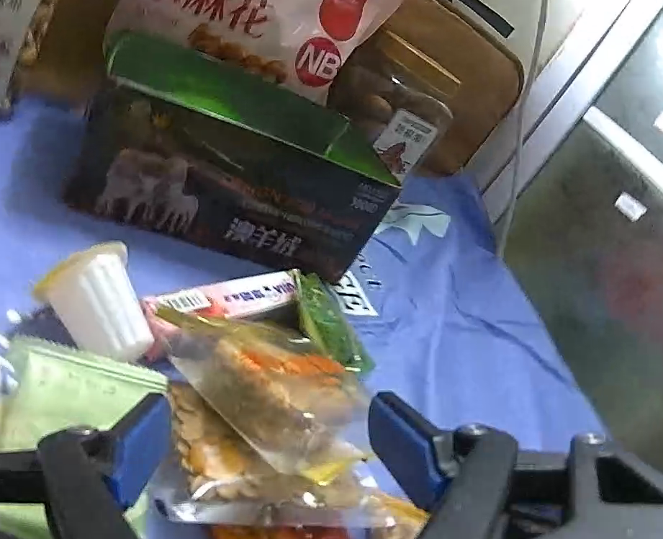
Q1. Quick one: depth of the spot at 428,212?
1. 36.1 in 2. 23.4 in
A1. 2.

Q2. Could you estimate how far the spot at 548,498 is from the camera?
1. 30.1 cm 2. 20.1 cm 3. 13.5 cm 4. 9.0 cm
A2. 4.

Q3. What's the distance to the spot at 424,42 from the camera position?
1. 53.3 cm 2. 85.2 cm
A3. 1.

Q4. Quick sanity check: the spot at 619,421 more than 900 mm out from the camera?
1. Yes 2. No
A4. 2.

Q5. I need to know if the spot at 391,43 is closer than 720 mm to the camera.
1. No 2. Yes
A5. 2.

